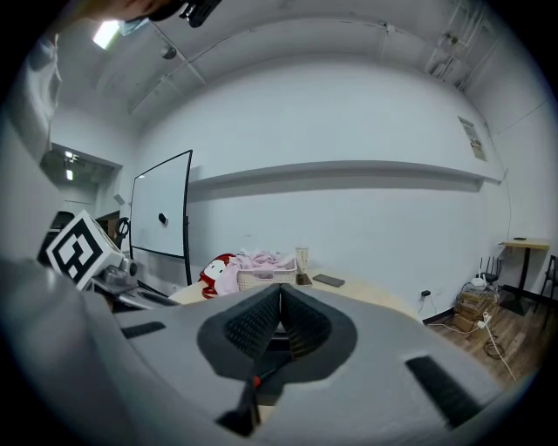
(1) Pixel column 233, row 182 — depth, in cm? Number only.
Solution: 111.9
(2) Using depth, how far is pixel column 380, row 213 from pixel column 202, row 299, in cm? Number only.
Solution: 120.5
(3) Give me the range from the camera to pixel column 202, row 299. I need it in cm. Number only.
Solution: 47.1
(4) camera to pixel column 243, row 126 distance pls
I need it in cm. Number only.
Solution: 98.1
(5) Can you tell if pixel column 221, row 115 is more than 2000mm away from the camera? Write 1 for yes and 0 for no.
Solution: 0
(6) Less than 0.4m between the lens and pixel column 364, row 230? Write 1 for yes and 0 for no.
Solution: 0
